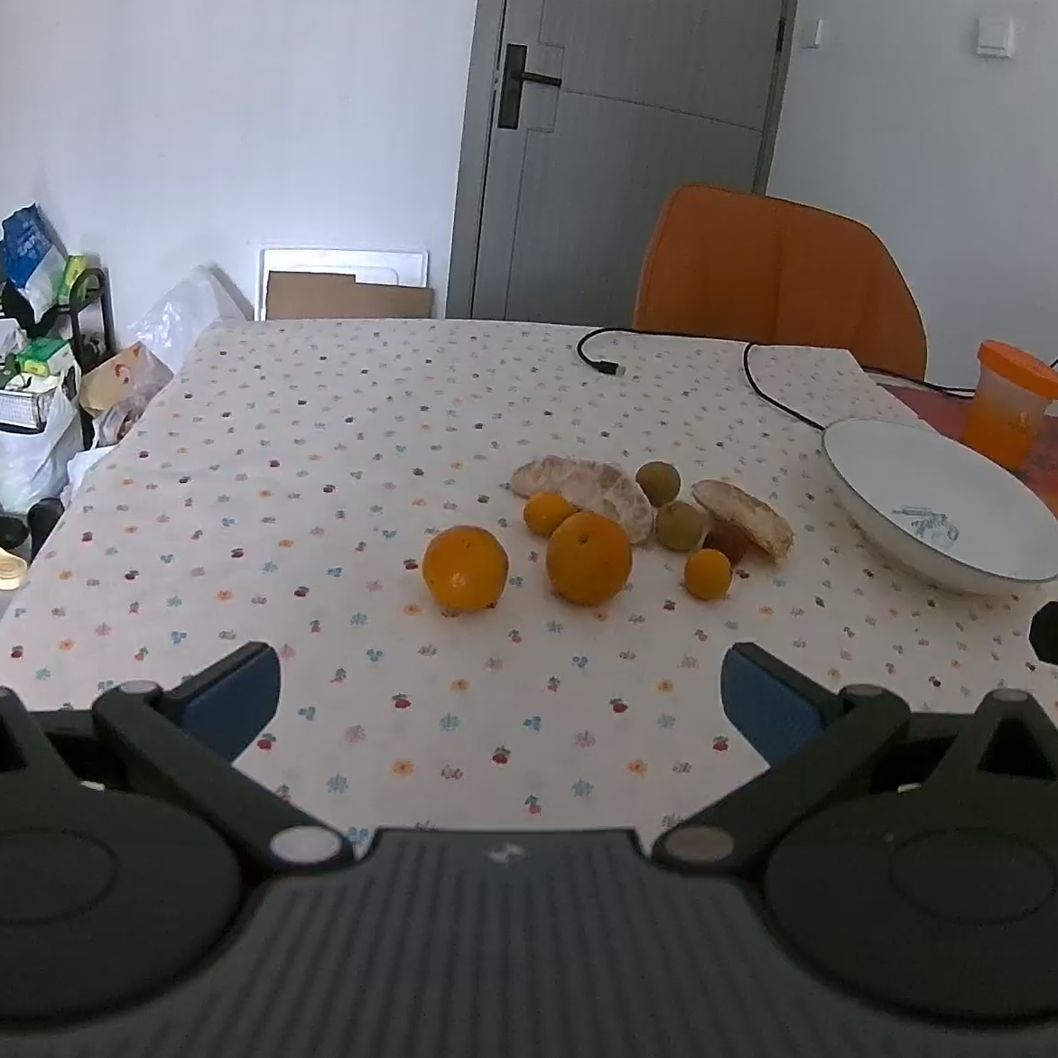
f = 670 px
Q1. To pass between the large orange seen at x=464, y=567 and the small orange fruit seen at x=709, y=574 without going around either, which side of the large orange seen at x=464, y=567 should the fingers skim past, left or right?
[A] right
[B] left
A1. A

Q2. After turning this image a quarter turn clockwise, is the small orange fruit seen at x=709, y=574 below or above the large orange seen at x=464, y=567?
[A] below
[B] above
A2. A

